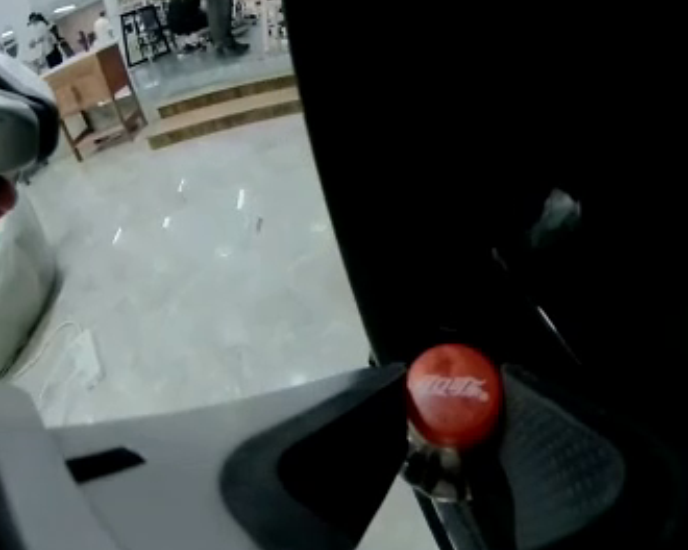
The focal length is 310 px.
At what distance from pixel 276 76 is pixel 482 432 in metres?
2.79

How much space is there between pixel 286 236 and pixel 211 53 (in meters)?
3.37

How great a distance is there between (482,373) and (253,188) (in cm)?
165.0

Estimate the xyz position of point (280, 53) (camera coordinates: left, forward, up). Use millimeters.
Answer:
(729, 2628, 2010)

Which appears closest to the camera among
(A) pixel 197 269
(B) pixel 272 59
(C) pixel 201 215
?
(A) pixel 197 269

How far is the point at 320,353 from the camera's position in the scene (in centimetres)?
95.2

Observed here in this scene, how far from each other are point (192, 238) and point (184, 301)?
350 millimetres

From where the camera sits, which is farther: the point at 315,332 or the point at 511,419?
the point at 315,332

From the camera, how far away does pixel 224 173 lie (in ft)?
5.78

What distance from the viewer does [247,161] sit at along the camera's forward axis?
1.81m

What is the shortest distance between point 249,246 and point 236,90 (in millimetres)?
1743

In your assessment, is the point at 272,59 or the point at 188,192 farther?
the point at 272,59

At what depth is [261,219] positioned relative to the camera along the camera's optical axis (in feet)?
4.64

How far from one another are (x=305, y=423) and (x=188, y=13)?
4.81m

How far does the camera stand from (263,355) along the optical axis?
98.9 cm

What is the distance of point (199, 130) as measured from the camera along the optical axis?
2.21 metres

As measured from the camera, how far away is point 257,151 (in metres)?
1.88

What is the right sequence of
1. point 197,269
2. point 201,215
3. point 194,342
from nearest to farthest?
1. point 194,342
2. point 197,269
3. point 201,215

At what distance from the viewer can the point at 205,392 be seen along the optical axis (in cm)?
95.2

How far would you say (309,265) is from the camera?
1.18 m

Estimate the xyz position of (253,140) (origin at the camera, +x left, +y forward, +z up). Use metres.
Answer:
(0.625, 2.003, 0.836)

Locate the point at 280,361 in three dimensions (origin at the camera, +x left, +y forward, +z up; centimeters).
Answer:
(18.8, 96.3, -25.0)

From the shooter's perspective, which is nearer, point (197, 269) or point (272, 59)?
point (197, 269)
